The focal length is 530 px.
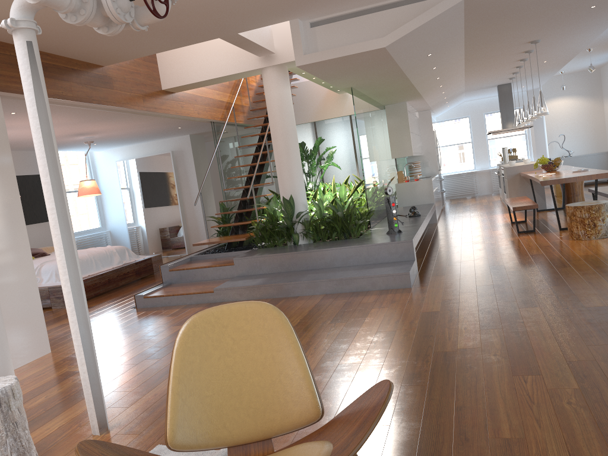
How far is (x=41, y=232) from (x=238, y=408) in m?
8.62

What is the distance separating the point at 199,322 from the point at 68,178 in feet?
31.3

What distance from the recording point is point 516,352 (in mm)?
3065

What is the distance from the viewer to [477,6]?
4944 mm

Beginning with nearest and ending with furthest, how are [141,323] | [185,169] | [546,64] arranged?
[141,323] < [546,64] < [185,169]

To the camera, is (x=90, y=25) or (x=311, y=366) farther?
(x=311, y=366)

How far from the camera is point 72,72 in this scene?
17.3 ft

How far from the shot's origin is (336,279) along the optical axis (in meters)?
5.23

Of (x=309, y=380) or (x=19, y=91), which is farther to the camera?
(x=19, y=91)

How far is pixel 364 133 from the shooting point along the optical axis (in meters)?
7.44

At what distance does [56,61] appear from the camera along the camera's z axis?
16.7 ft

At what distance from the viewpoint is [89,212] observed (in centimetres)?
1087

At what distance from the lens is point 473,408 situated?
2.48m

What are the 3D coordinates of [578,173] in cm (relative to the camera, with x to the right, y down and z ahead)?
(362, -72, 695)

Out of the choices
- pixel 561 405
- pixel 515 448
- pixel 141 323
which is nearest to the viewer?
pixel 515 448

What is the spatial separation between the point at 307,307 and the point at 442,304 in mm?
1238

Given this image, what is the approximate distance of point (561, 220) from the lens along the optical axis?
25.5ft

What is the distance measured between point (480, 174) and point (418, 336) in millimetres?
11499

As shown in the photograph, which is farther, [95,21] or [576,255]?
[576,255]

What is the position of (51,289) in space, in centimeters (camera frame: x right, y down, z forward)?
(-320, 78, 668)

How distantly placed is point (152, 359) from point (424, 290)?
8.02 feet

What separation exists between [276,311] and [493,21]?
4.82 meters

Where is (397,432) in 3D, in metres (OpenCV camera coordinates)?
(0.42, 0.92, 2.36)
